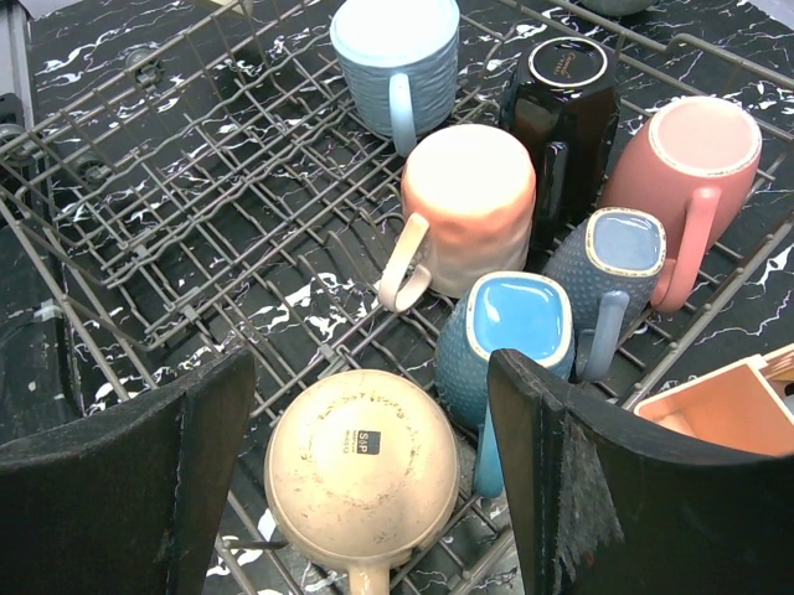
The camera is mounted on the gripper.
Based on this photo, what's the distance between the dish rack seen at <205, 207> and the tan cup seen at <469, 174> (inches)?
10.2 in
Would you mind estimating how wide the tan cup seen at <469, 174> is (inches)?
3.3 in
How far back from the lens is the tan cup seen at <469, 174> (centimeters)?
29.1 cm
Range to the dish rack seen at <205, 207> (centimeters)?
43.4 cm
